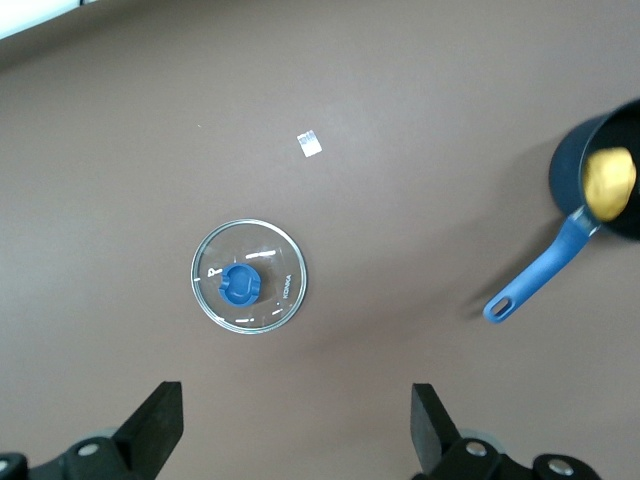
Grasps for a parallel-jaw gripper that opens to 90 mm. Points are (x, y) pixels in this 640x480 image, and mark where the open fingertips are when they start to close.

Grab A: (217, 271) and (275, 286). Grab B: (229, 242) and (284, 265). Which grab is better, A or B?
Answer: A

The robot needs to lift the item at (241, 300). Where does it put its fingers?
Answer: [[226, 258], [263, 301]]

